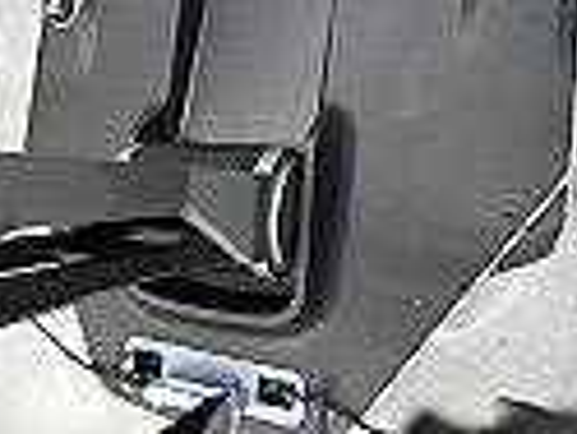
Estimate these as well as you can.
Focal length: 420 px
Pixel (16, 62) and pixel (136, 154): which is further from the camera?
Pixel (16, 62).
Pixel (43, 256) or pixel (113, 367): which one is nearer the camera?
Pixel (43, 256).
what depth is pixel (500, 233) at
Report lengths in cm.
35.4 centimeters.
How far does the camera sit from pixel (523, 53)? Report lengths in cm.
36.1 centimeters.
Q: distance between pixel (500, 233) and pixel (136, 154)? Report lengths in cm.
33.8 centimeters.
